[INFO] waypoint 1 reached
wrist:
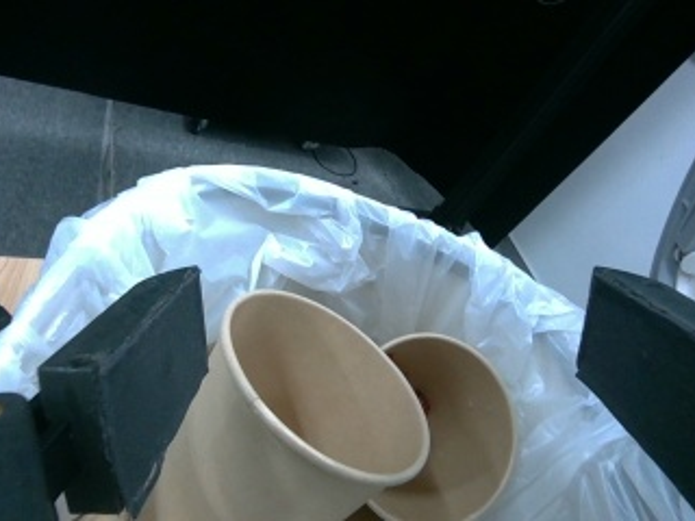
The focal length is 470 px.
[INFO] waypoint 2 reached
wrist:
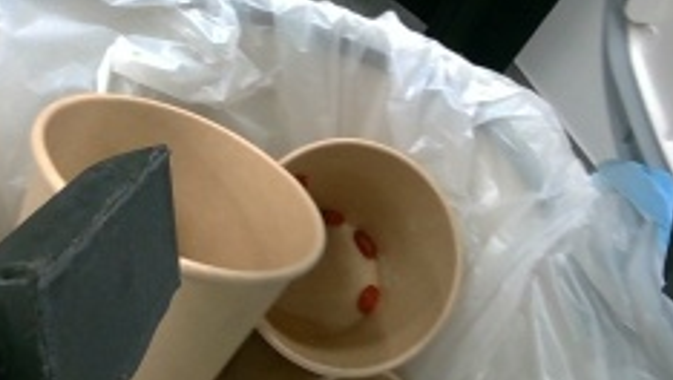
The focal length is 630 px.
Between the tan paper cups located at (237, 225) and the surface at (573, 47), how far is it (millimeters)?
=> Approximately 1648 mm
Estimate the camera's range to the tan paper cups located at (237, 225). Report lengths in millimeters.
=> Approximately 192 mm
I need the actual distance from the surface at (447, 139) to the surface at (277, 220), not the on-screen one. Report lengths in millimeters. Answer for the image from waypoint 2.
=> Approximately 74 mm
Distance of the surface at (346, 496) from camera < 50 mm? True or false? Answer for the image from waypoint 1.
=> False
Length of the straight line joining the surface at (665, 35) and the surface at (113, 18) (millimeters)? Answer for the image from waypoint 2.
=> Approximately 170 mm
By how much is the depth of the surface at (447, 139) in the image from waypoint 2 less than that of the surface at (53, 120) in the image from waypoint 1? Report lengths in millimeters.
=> 1176 mm
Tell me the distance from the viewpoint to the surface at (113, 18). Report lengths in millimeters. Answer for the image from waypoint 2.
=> Approximately 191 mm
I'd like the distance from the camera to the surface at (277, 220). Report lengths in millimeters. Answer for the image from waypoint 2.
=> Approximately 182 mm
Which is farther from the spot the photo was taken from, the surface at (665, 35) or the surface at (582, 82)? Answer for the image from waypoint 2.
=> The surface at (582, 82)
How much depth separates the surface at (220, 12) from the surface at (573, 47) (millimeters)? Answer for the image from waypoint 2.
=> Approximately 1441 mm
